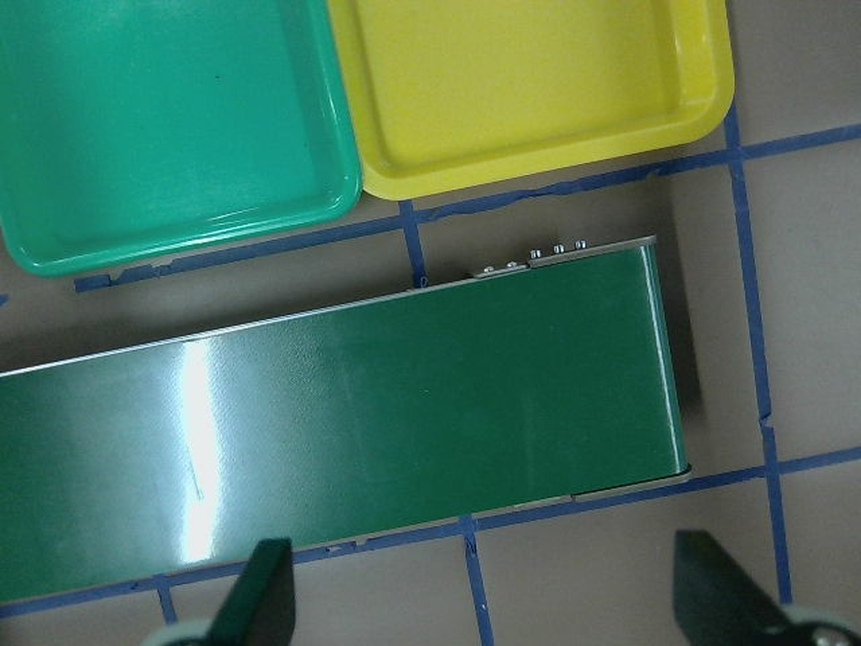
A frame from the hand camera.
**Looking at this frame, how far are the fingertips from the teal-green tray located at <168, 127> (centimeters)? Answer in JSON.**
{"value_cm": 39.2}

